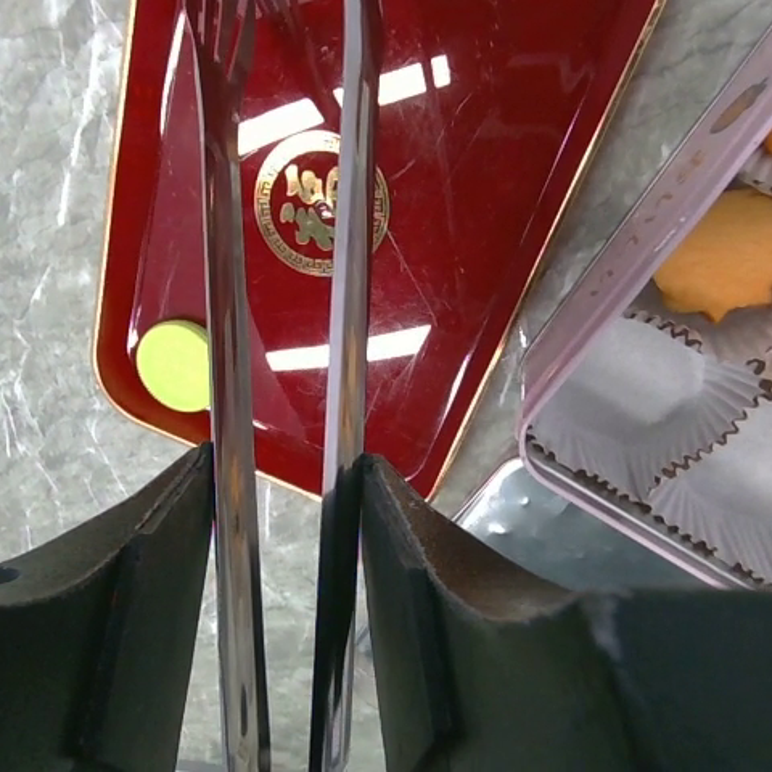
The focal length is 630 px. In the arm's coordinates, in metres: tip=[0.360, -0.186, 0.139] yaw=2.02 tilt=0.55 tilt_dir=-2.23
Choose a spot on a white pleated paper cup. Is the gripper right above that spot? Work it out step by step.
White pleated paper cup: pixel (645, 402)
Spot straight below the gripper: (382, 322)
Offset right in the image ≈ 0.104 m
Offset up in the image ≈ -0.020 m
Image right, in the arm's axes = (cos(yaw), sin(yaw)) = (cos(2.02), sin(2.02)) = (-0.434, 0.901)
Image up, in the arm's axes = (-sin(yaw), cos(yaw)) = (-0.901, -0.434)
Move = offset right × image right + offset up × image up = 0.104 × (-0.434, 0.901) + (-0.020) × (-0.901, -0.434) = (-0.027, 0.102) m
Target = tip + move = (0.360, -0.186) + (-0.027, 0.102) = (0.333, -0.084) m
Distance to move = √((-0.027)² + 0.102²) = 0.106 m
Lined up (within 0.02 m)? 0.106 ≥ 0.02, so no
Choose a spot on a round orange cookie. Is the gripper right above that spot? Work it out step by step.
Round orange cookie: pixel (742, 250)
Spot straight below the gripper: (382, 322)
Offset right in the image ≈ 0.116 m
Offset up in the image ≈ 0.041 m
Image right, in the arm's axes = (cos(yaw), sin(yaw)) = (cos(2.02), sin(2.02)) = (-0.434, 0.901)
Image up, in the arm's axes = (-sin(yaw), cos(yaw)) = (-0.901, -0.434)
Move = offset right × image right + offset up × image up = 0.116 × (-0.434, 0.901) + 0.041 × (-0.901, -0.434) = (-0.087, 0.087) m
Target = tip + move = (0.360, -0.186) + (-0.087, 0.087) = (0.273, -0.099) m
Distance to move = √((-0.087)² + 0.087²) = 0.123 m
Lined up (within 0.02 m)? 0.123 ≥ 0.02, so no
